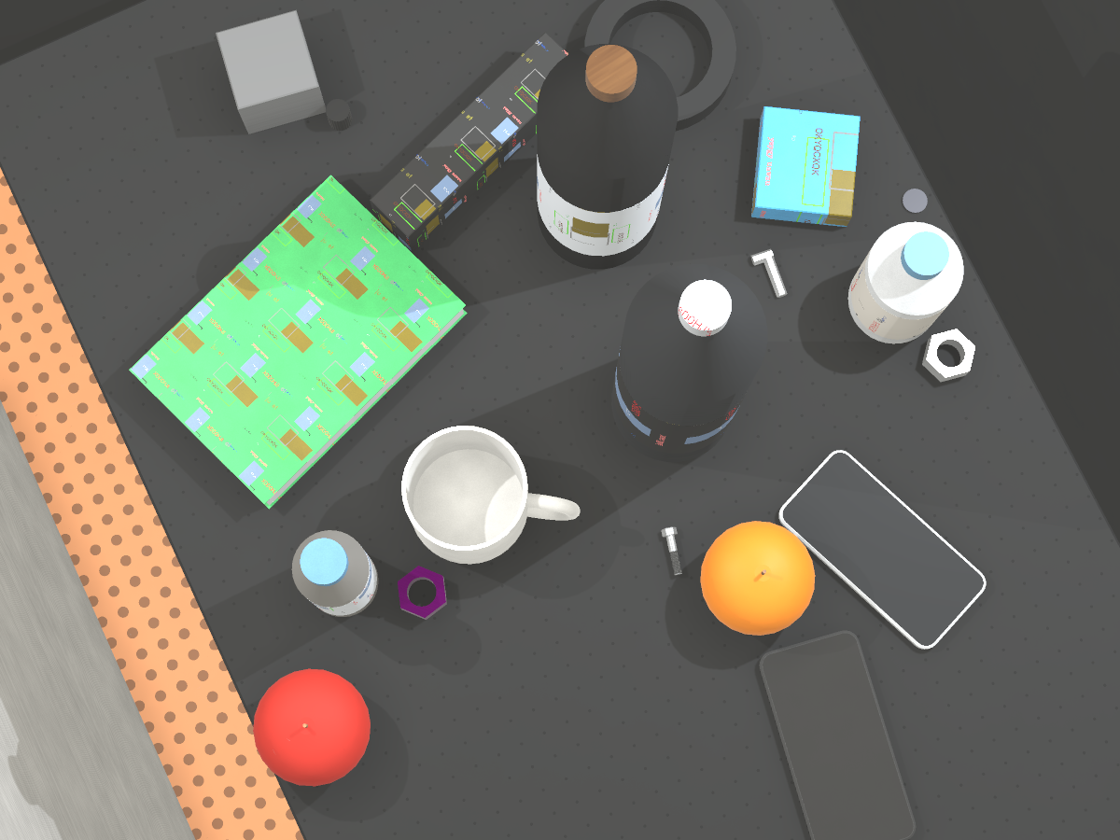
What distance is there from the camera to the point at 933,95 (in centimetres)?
217.7

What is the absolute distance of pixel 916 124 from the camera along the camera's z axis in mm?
2276

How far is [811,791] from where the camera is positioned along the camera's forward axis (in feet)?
4.835

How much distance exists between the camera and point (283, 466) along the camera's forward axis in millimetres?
1490

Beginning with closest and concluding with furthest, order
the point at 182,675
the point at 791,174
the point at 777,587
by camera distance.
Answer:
the point at 777,587 → the point at 791,174 → the point at 182,675

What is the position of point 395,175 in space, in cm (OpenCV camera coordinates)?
(-11.7, -17.3, 150.6)

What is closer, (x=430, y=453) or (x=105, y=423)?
(x=430, y=453)

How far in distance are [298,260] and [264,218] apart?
0.179 feet

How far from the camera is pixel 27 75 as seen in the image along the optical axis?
1.565 metres

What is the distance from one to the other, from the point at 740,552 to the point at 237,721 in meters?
0.999

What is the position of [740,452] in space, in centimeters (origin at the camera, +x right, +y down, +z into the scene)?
(12.9, 2.3, 152.2)

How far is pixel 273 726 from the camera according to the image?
4.655 feet

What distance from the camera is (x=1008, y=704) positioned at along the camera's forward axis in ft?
4.900

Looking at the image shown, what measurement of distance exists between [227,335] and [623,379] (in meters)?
0.309

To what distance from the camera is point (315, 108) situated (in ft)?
5.075

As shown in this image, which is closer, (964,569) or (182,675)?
(964,569)

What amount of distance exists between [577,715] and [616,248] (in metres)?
0.328
